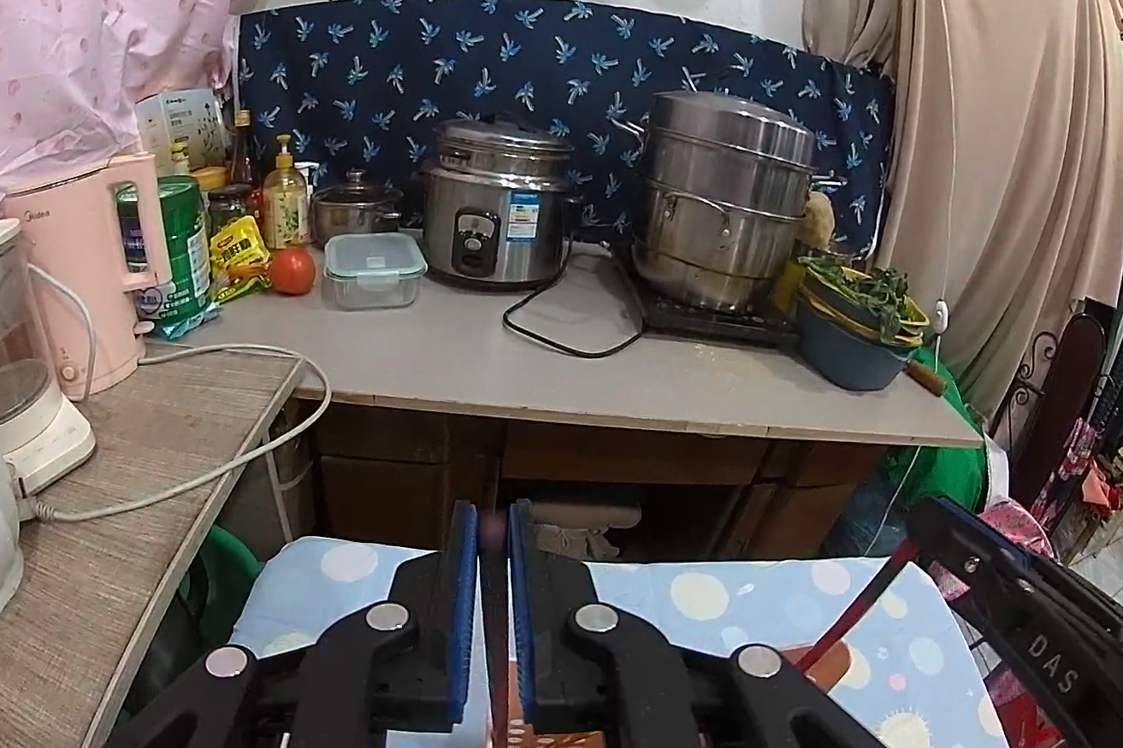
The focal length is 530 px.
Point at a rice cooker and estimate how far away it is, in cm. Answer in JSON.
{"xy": [496, 213], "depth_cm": 76.4}
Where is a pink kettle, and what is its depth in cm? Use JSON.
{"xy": [90, 268], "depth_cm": 42.2}
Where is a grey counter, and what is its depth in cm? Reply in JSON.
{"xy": [576, 369], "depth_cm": 66.0}
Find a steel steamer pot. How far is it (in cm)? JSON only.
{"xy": [727, 200], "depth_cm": 66.2}
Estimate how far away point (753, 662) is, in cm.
6.2
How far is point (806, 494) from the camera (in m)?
0.80
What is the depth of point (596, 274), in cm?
96.9
